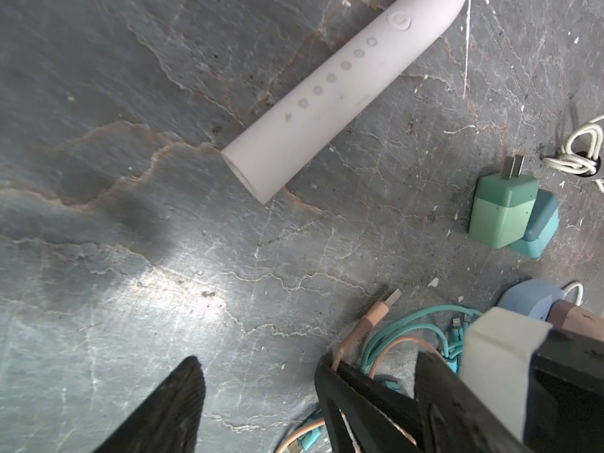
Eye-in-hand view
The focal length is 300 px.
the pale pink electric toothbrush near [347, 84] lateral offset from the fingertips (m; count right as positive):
+0.014
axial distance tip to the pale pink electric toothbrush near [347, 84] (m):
0.061
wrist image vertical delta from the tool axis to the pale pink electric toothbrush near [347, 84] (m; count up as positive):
+0.075
